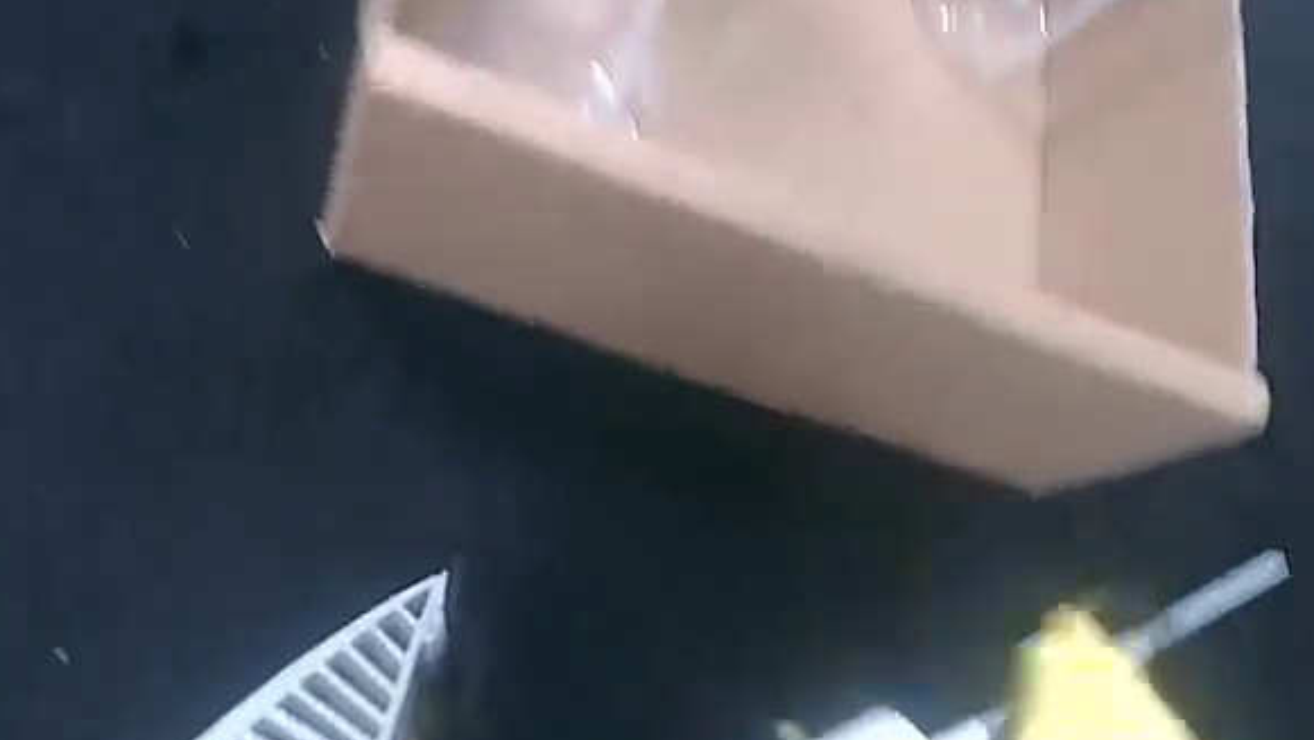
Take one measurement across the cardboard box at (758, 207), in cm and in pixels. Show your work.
Actual size ≈ 16.9 cm
Edge pixels: (326, 207), (1249, 207)
Size in pixels = 1249 - 326 = 923 px
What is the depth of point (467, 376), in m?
0.184
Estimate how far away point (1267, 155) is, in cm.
27.3
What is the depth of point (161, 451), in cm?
16.3
